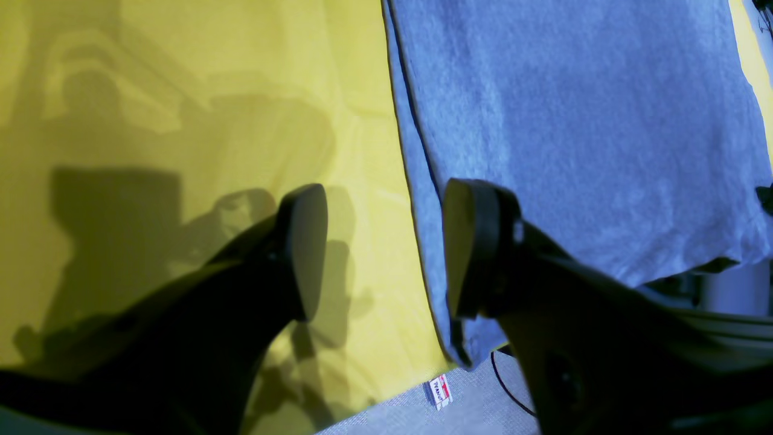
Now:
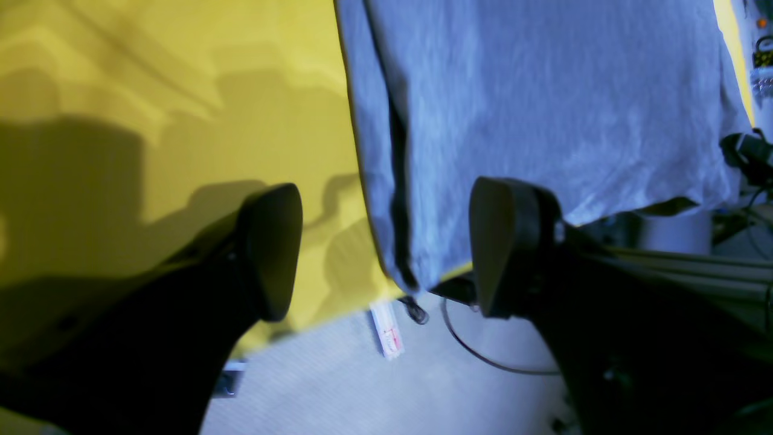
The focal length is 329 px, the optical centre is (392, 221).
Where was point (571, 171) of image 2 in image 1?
[602, 247]
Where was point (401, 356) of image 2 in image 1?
[450, 405]
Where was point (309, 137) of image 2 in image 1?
[383, 249]
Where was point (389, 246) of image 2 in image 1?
[446, 329]
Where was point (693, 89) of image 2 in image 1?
[725, 151]
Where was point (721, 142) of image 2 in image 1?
[757, 197]
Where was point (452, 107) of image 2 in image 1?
hidden
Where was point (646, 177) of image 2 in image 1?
[681, 244]
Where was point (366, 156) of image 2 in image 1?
[425, 258]
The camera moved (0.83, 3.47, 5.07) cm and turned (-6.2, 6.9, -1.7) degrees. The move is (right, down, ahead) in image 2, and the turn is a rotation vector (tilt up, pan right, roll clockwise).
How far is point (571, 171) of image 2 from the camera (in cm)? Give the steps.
Same point in image 1: (602, 247)
Lens distortion: small
With the camera's turn undone = (602, 247) rotated by (6.2, -6.9, 1.7) degrees = (549, 216)
Parallax in y = 216 − 171 = 45 px
Pixels from centre = 216 − 221 = -5 px
Depth = (focal length × move down − pixels from centre × move ahead) ÷ parallax = (329 × 3.47 − (-5) × 5.07) ÷ 45 = (1141.63 − (-25.35)) ÷ 45 = 1166.98 ÷ 45 = 25.9 cm
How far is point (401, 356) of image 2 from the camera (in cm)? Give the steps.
Same point in image 1: (450, 405)
Lens distortion: small
With the camera's turn undone = (450, 405) rotated by (6.2, -6.9, 1.7) degrees = (403, 360)
Parallax in y = 360 − 356 = 4 px, too small to triangulate
Estimated depth ≈ 102.0 cm
